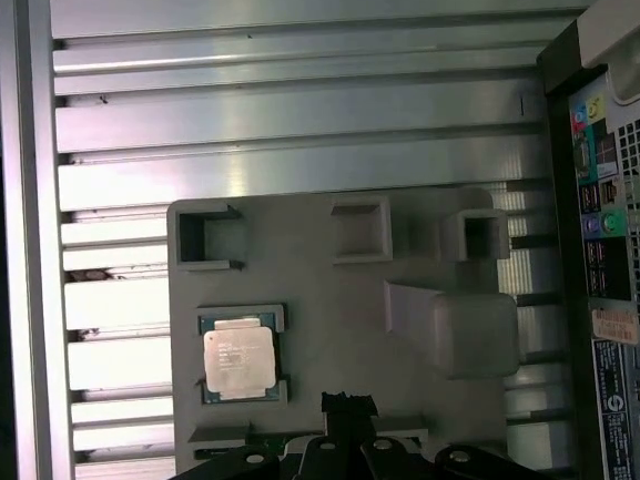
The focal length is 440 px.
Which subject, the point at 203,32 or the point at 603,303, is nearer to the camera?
the point at 603,303

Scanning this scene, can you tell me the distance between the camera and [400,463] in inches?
4.06

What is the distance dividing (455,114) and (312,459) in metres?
0.260

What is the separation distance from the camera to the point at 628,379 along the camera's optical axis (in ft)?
0.879

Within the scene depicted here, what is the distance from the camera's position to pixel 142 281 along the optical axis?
291 millimetres

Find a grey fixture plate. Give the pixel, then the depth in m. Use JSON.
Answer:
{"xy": [333, 308], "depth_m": 0.288}

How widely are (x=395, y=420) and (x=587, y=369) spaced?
128 millimetres

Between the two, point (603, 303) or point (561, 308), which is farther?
point (561, 308)

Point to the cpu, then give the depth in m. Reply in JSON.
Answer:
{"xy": [239, 355], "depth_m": 0.270}

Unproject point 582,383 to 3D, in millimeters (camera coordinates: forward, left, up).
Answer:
(278, -170, -92)

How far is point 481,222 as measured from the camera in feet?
0.878

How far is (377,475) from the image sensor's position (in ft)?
0.326

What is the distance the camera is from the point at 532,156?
303mm

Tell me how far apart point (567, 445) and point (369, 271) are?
0.590 ft

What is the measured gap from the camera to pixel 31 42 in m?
0.298

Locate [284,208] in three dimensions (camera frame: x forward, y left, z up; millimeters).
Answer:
(291, 23, 20)

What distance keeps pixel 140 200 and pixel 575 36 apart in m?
0.287

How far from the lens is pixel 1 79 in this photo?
296 millimetres
